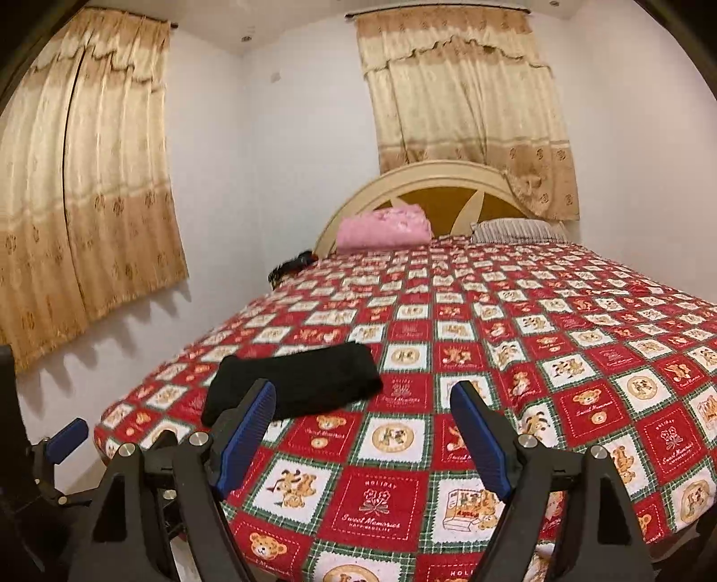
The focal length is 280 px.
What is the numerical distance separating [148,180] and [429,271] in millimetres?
1526

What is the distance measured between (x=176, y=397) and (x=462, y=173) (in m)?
1.955

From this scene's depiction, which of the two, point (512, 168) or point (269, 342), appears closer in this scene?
point (269, 342)

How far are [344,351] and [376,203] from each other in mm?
1641

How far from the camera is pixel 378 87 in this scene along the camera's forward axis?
1.549 metres

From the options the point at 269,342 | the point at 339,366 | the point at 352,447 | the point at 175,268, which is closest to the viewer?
the point at 352,447

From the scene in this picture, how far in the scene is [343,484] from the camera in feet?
0.827

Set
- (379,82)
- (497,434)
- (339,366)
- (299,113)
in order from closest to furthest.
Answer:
(497,434) → (339,366) → (379,82) → (299,113)

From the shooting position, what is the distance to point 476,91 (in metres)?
1.412

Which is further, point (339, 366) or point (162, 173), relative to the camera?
point (162, 173)

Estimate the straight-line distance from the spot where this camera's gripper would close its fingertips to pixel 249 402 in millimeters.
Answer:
55

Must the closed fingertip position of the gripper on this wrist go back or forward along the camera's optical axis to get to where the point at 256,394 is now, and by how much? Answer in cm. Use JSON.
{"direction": "back", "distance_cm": 2.4}

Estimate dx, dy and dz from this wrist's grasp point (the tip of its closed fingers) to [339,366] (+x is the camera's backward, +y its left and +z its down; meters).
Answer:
(-0.298, 0.037, 0.055)

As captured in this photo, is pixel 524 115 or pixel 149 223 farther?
pixel 524 115

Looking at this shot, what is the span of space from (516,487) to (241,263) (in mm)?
2193

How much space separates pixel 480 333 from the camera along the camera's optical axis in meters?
0.516

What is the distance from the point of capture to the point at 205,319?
5.270 feet

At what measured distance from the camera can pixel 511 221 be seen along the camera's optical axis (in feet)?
4.837

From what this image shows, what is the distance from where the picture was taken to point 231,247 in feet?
6.097

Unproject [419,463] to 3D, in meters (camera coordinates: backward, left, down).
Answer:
(-0.264, -0.063, 0.170)

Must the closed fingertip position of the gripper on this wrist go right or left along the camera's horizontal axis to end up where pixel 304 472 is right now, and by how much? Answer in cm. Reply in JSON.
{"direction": "left", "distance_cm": 6.7}

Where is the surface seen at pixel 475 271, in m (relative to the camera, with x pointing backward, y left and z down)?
(-0.944, -0.414, -0.134)

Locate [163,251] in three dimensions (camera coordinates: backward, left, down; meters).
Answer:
(-1.203, 1.086, -0.312)

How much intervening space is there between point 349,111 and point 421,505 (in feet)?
7.480

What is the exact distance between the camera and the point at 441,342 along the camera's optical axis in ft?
1.672

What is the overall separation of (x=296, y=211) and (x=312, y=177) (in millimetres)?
303

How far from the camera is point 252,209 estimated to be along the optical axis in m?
2.083
